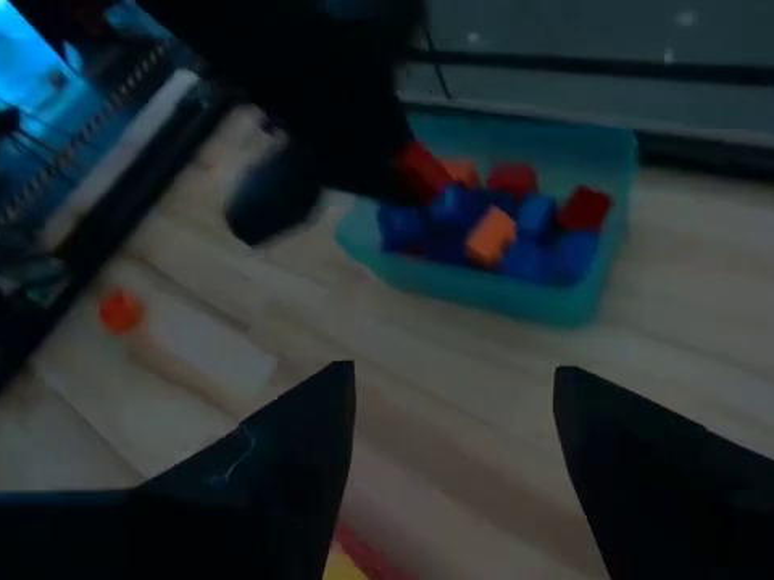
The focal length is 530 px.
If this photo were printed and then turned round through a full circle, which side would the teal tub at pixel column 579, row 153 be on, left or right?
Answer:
right
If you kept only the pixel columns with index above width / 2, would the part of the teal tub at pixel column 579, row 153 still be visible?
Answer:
yes
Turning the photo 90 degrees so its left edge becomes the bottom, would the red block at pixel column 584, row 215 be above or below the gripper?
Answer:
above
